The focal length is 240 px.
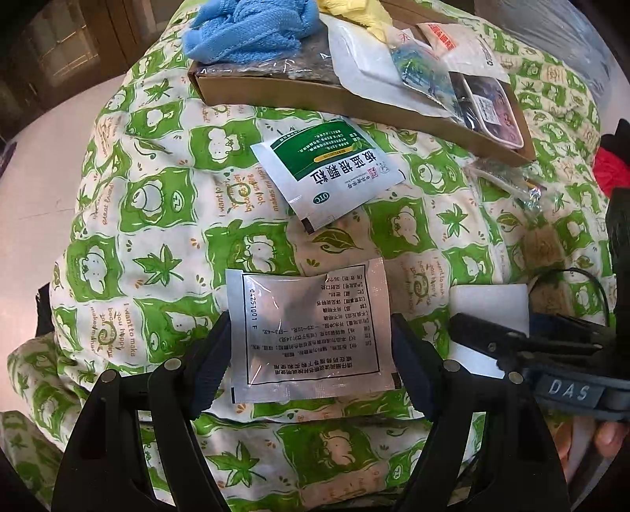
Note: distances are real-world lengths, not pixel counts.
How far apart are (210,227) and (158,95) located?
0.413 feet

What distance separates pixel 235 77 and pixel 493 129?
0.674 ft

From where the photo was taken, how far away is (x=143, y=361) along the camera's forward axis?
9.1 centimetres

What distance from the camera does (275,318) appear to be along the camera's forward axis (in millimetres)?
111

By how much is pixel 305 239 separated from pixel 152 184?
9.0cm

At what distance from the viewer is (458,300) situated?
0.138 meters

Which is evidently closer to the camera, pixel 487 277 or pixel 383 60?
pixel 383 60

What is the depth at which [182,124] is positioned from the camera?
123 millimetres

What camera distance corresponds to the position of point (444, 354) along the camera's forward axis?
0.133m

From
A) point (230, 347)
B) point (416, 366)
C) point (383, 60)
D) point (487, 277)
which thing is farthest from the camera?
point (487, 277)

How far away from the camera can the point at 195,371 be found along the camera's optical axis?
0.220 feet

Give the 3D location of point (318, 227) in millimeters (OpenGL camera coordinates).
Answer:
(3, 16, -125)

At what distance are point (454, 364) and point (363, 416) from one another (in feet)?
0.253

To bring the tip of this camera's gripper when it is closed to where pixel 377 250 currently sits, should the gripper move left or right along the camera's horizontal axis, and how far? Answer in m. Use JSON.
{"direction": "right", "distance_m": 0.037}

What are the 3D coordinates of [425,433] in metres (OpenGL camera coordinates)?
(0.072, -0.112, -0.114)

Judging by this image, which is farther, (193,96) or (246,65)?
(193,96)

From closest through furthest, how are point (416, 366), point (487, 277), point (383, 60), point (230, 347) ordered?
point (416, 366)
point (230, 347)
point (383, 60)
point (487, 277)

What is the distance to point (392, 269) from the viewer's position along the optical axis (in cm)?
13.7

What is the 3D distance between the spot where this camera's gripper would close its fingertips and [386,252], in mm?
58

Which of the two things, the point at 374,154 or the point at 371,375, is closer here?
the point at 371,375

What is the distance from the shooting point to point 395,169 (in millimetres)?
149

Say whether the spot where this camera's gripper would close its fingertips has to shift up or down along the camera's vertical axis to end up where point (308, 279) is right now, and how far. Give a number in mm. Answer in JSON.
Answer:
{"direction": "up", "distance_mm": 25}

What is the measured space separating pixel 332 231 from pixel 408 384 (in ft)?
0.282

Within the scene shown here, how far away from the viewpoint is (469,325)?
0.394 ft

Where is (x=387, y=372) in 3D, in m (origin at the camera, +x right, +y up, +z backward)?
(0.034, -0.053, -0.100)

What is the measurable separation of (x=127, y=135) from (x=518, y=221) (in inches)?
12.18

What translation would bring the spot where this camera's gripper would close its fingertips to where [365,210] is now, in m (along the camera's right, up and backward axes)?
(0.031, 0.063, -0.008)
